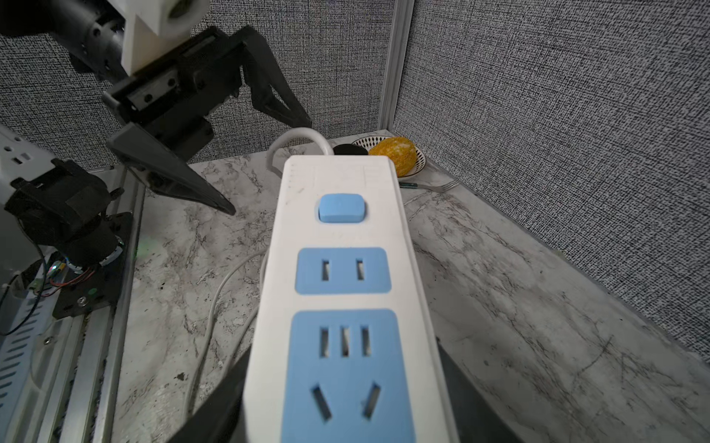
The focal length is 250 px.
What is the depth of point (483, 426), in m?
0.06
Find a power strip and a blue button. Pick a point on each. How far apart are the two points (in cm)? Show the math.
Power strip: pixel (346, 375), depth ≈ 7.6 cm
Blue button: pixel (341, 208), depth ≈ 11.2 cm
Difference in the image plane ≈ 4.9 cm
Depth difference = 11.2 − 7.6 = 3.6 cm
Straight-line distance = √(difference in the image plane² + depth difference²) = √(4.9² + 3.6²) = 6.1 cm
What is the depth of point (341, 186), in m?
0.12
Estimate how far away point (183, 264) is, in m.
0.43
